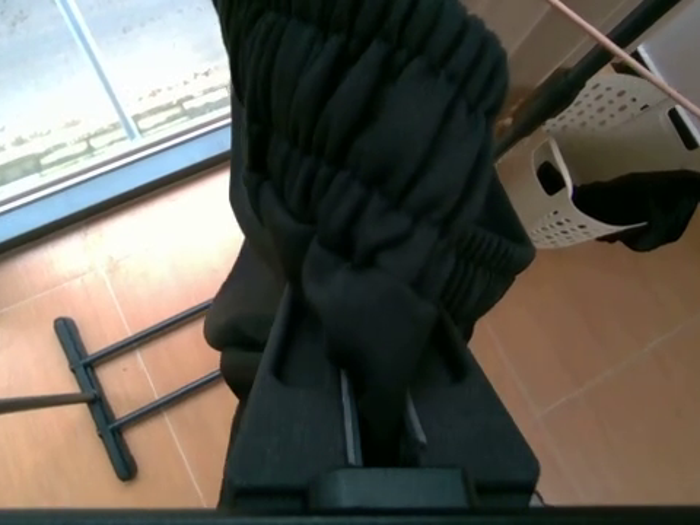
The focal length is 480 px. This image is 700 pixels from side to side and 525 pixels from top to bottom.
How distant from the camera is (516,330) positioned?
4.472ft

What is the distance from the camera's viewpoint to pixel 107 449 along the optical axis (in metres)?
1.089

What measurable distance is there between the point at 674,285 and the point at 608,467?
23.10 inches

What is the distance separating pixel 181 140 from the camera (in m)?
1.324

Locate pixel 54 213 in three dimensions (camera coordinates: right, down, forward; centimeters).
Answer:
(-78.0, -12.9, 119.0)

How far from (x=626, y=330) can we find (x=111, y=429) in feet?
4.666

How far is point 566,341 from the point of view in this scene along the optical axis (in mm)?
1382

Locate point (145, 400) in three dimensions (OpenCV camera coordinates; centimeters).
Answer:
(-51.6, 34.5, 114.9)

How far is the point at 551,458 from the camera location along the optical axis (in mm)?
1285

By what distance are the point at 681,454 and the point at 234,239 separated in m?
1.361

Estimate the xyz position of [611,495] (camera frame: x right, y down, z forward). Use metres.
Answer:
(0.682, 0.611, 1.290)

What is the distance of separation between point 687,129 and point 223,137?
1221mm

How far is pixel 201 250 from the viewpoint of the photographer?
1.282 meters

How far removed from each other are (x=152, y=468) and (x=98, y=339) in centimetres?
35.3

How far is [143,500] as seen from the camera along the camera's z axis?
1092 millimetres

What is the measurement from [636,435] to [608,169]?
74.2 centimetres

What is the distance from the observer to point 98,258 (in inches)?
48.38

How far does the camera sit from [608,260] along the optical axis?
1.479 meters
